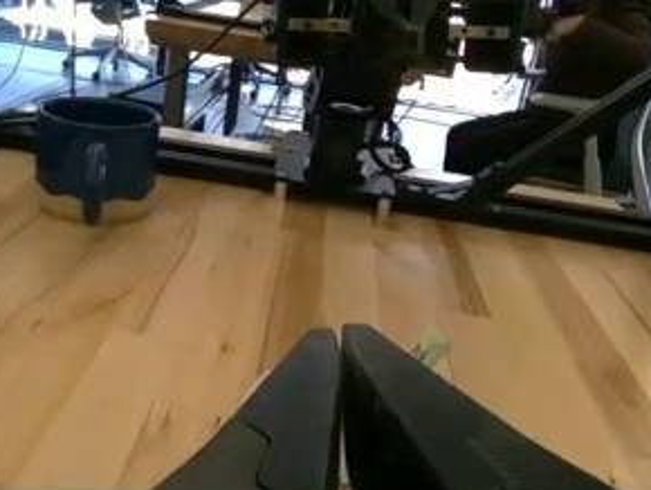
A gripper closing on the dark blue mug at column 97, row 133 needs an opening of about 9.7 centimetres.
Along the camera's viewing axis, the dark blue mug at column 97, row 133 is 57.8 centimetres out.
